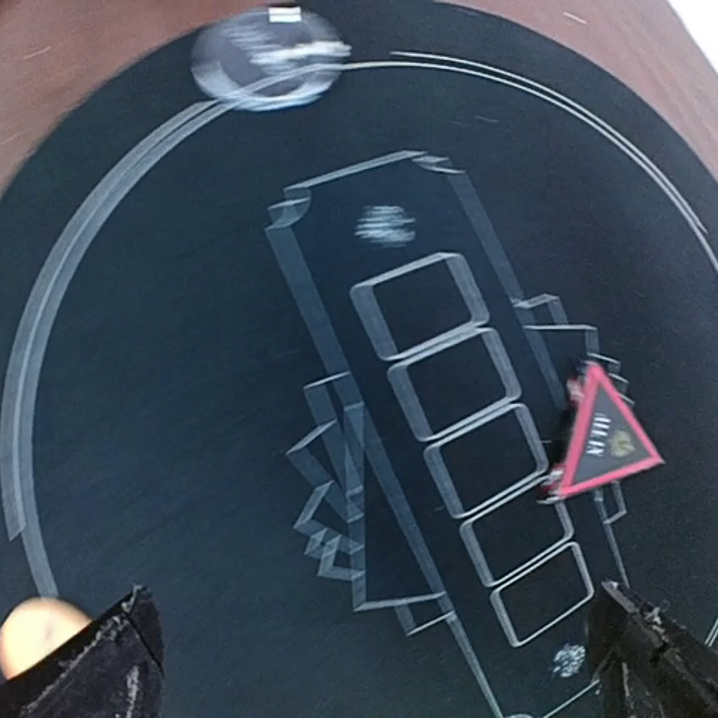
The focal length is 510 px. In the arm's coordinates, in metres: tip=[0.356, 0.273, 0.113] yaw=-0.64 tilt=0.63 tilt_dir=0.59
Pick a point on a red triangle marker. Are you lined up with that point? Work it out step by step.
Red triangle marker: at (611, 448)
Spot straight below the gripper: (319, 540)
Offset right in the picture: about 0.129 m
Offset up in the picture: about 0.031 m
Picture right, in the arm's axes = (cos(yaw), sin(yaw)) = (cos(-0.64), sin(-0.64)) = (0.802, -0.597)
Picture up, in the arm's axes = (-sin(yaw), cos(yaw)) = (0.597, 0.802)
Move = offset right * picture right + offset up * picture up = 0.129 * (0.802, -0.597) + 0.031 * (0.597, 0.802) = (0.122, -0.052) m
New position = tip + move = (0.356, 0.273) + (0.122, -0.052) = (0.478, 0.221) m
Distance to move = sqrt(0.122^2 + (-0.052)^2) = 0.133 m
Lined up (within 0.02 m)? 0.133 >= 0.02, so no
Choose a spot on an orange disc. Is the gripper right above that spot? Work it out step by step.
Orange disc: at (42, 624)
Spot straight below the gripper: (319, 540)
Offset right in the picture: about -0.116 m
Offset up in the picture: about -0.039 m
Picture right, in the arm's axes = (cos(yaw), sin(yaw)) = (cos(-0.64), sin(-0.64)) = (0.802, -0.597)
Picture up, in the arm's axes = (-sin(yaw), cos(yaw)) = (0.597, 0.802)
Move = offset right * picture right + offset up * picture up = -0.116 * (0.802, -0.597) + (-0.039) * (0.597, 0.802) = (-0.116, 0.038) m
New position = tip + move = (0.356, 0.273) + (-0.116, 0.038) = (0.240, 0.311) m
Distance to move = sqrt((-0.116)^2 + 0.038^2) = 0.122 m
Lined up (within 0.02 m)? 0.122 >= 0.02, so no
